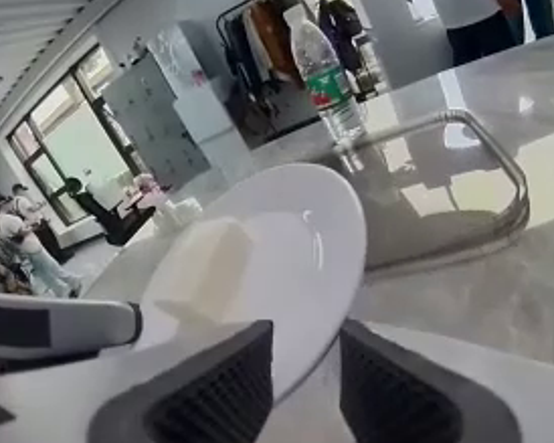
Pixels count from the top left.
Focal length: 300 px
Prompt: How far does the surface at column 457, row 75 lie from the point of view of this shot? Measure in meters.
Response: roughly 0.484 meters

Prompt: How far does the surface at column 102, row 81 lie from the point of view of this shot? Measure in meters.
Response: roughly 3.642 meters

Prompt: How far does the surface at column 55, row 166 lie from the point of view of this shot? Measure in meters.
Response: roughly 4.626 meters

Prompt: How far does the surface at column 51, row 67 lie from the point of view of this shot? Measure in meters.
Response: roughly 3.377 meters

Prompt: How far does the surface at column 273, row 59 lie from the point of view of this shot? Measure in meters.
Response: roughly 2.433 meters

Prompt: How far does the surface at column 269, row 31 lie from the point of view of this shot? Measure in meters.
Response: roughly 2.340 meters

